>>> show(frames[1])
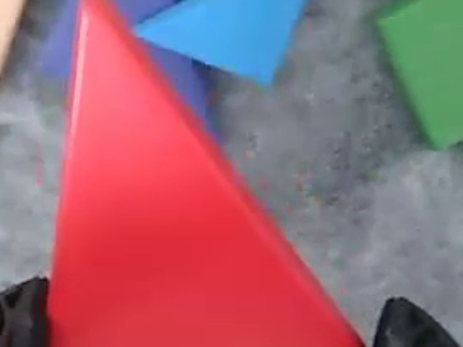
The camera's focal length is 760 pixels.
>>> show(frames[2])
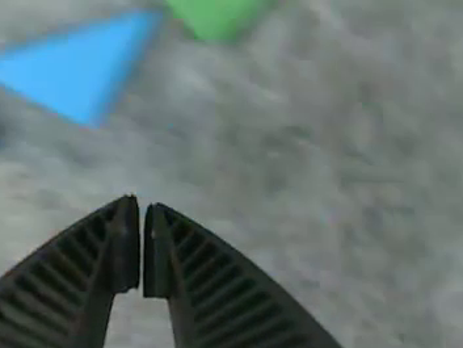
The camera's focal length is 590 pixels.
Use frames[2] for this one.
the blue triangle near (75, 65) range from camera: 14.4 cm.
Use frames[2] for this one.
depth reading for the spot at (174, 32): 15.3 cm.
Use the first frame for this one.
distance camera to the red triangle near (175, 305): 11.1 cm.
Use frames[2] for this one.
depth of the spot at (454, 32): 16.3 cm.
